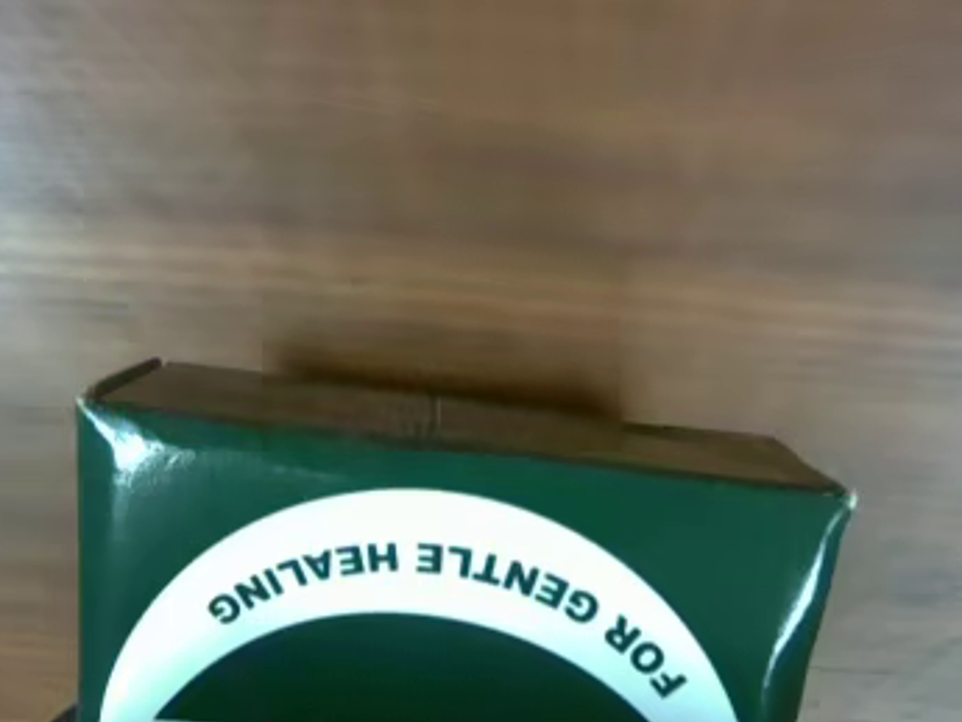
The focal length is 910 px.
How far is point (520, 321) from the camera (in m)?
0.112
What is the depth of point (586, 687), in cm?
7.1
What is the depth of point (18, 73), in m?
0.108
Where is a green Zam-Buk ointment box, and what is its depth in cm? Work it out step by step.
Position in the image: (450, 609)
Endpoints: (81, 628), (800, 693)
Size in the image = sqrt((800 - 81)^2 + (693 - 628)^2) = 722 px
Actual size: about 5.9 cm
Depth = focal length * actual size / size in the image = 910 * 5.9 / 722 = 7.4 cm
